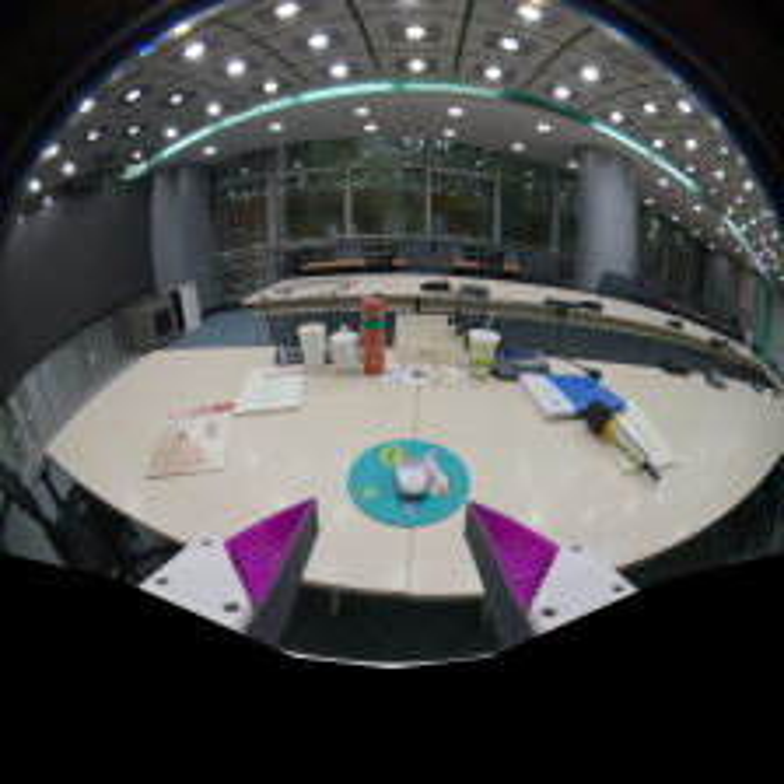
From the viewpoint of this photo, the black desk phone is 35.4 inches away.
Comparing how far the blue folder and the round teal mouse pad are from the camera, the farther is the blue folder.
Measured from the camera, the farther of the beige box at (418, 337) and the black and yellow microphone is the beige box.
